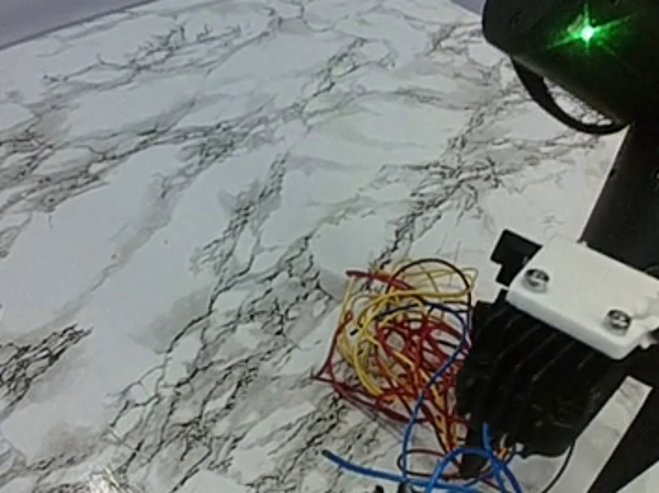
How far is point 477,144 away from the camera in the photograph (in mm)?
499

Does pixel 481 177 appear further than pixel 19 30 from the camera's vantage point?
No

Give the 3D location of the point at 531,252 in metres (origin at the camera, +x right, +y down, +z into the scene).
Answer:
(0.072, 0.003, 0.216)

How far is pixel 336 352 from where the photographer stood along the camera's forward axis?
1.129ft

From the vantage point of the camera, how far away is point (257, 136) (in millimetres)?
465

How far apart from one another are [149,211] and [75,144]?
0.302 feet

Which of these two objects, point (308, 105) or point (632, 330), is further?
point (308, 105)

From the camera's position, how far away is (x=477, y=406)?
0.488 ft

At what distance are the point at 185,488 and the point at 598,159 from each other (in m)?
0.428

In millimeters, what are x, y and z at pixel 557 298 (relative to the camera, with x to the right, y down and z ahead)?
(59, 14, 155)

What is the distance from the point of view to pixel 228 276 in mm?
371

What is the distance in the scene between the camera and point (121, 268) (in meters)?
0.361

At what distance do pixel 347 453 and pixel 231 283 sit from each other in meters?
0.122

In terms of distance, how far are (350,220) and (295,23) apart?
11.03 inches

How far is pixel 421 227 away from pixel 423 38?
0.937 feet

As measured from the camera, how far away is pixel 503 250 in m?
0.225

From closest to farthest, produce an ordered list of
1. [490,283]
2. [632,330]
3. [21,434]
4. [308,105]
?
[632,330] → [21,434] → [490,283] → [308,105]

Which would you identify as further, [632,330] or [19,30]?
[19,30]

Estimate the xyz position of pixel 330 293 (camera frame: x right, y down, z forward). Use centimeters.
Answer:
(0.1, 2.8, 37.3)

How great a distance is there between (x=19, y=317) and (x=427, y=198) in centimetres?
28.2

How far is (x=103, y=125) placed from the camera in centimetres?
45.0

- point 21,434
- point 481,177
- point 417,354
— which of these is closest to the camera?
point 21,434

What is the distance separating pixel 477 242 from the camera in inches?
16.49
